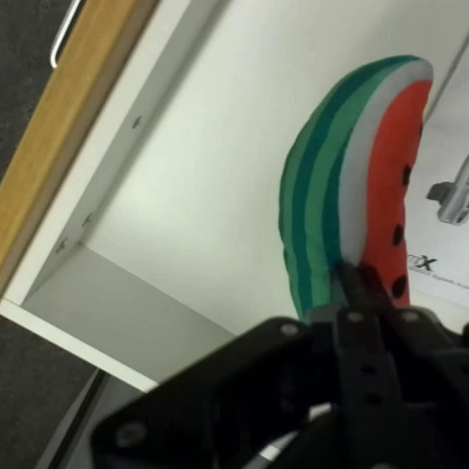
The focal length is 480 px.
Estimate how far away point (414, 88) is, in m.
0.17
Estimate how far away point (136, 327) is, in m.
0.36
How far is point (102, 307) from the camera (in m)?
0.36
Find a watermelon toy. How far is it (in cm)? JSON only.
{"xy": [350, 160], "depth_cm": 15.8}
